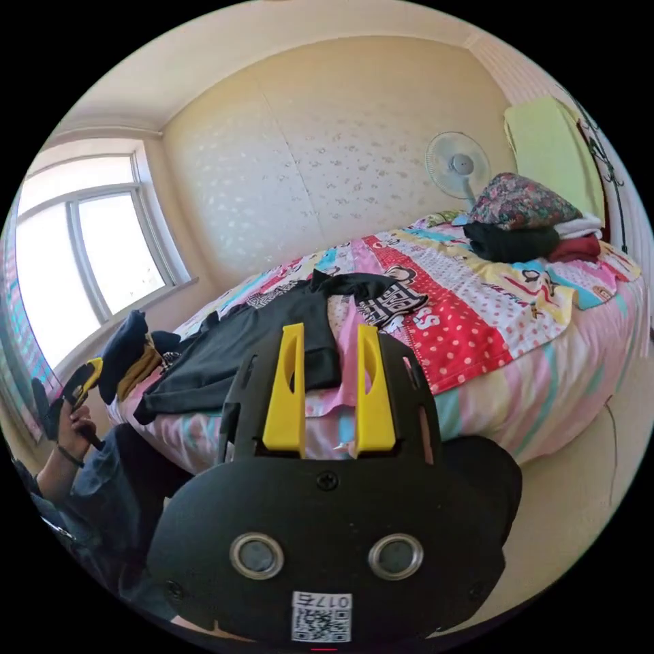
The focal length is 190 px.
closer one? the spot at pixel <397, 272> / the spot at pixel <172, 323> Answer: The spot at pixel <397, 272> is closer to the camera.
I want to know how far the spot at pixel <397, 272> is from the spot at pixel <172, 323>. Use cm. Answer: That's roughly 168.1 cm.
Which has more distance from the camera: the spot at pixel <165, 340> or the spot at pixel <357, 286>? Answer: The spot at pixel <165, 340> is further.
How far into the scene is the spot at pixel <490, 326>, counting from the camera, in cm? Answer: 18.9 cm from the camera.
